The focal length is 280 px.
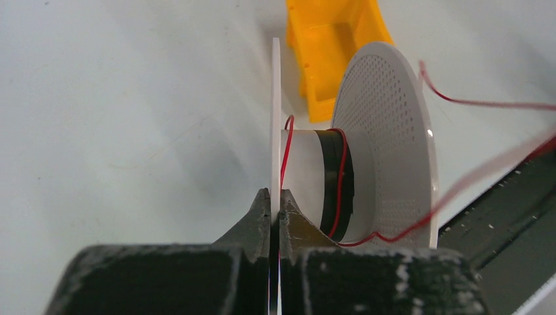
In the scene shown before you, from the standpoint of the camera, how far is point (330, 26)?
446mm

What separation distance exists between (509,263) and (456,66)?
0.288 meters

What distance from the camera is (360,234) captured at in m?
0.173

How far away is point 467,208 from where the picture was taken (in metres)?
0.376

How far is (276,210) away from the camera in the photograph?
105 millimetres

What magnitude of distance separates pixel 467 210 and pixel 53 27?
26.73 inches

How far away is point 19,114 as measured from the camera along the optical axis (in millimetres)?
406

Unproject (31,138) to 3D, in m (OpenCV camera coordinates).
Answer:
(-0.353, -0.027, 0.395)

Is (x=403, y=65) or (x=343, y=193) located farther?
(x=343, y=193)

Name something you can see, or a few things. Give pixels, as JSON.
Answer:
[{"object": "thin red cable", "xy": [339, 177]}]

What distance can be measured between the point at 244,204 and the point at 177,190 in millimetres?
92

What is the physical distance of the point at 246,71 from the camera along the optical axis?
0.428m

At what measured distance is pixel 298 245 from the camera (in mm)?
76

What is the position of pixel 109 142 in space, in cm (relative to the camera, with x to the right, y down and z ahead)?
(-24.0, -2.2, 39.5)

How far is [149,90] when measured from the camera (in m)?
0.418

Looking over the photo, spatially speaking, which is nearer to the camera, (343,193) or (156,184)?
(343,193)

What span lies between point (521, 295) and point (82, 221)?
0.563m

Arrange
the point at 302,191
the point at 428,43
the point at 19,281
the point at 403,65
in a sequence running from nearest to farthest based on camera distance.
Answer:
the point at 403,65 → the point at 302,191 → the point at 19,281 → the point at 428,43
